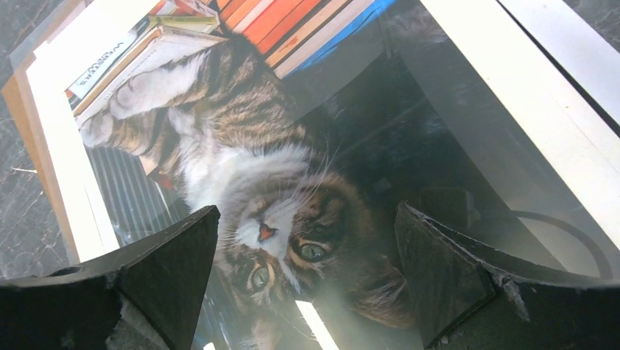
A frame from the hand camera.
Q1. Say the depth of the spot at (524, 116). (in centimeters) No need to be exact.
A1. 14 centimeters

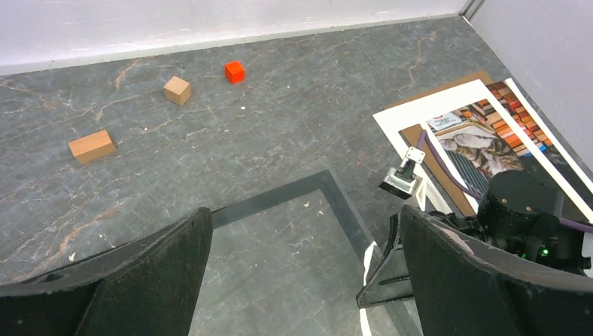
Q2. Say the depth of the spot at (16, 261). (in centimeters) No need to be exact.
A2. 40 centimeters

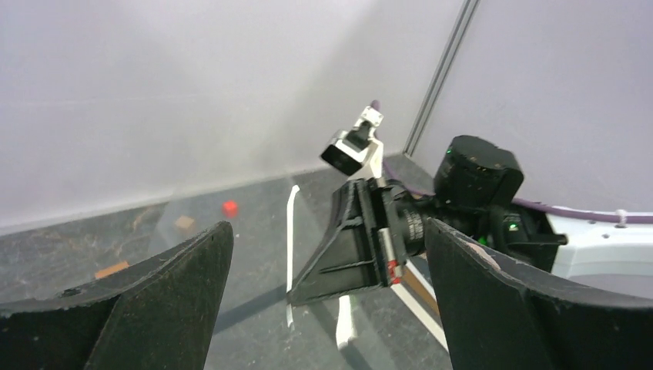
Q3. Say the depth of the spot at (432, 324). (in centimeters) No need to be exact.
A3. 65 centimeters

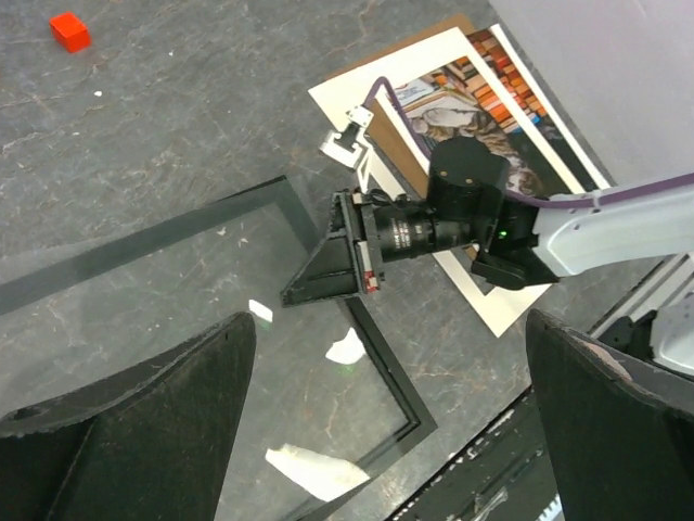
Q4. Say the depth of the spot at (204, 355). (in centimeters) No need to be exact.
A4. 11 centimeters

